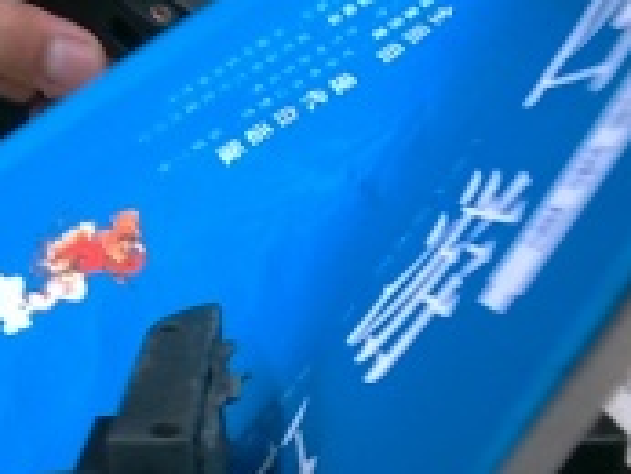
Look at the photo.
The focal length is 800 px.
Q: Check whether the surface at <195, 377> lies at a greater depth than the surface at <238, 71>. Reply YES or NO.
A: NO
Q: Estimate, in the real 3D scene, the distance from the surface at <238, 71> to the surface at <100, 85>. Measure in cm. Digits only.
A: 3.8
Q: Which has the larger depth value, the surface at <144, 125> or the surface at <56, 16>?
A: surface at <56, 16>
